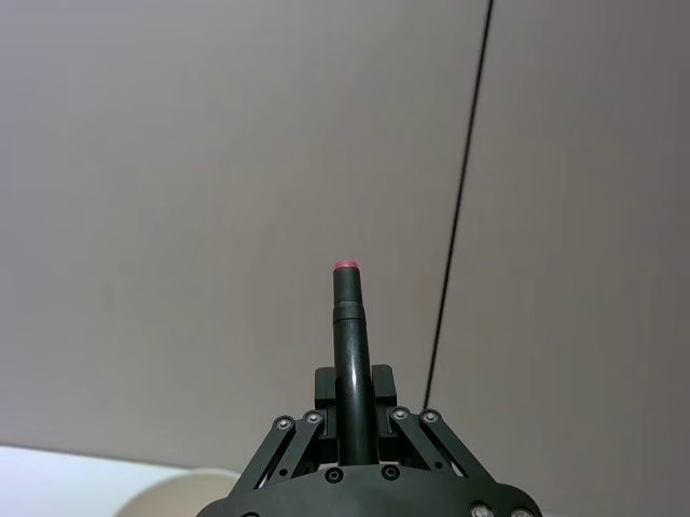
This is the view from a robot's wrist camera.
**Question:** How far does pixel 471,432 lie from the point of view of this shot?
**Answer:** 38.6 cm

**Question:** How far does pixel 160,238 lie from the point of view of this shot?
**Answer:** 37.3 cm

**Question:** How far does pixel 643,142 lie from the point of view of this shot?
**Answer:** 32.8 cm

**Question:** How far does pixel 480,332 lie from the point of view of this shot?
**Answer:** 36.9 cm

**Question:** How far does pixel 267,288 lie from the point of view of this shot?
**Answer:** 37.5 cm

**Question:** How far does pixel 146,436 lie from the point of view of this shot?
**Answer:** 40.8 cm

